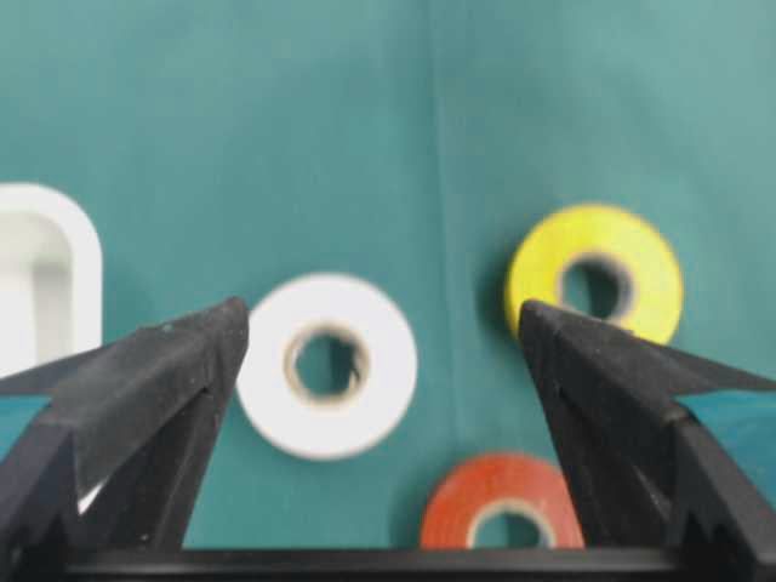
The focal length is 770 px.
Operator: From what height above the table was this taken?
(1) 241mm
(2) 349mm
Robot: (2)
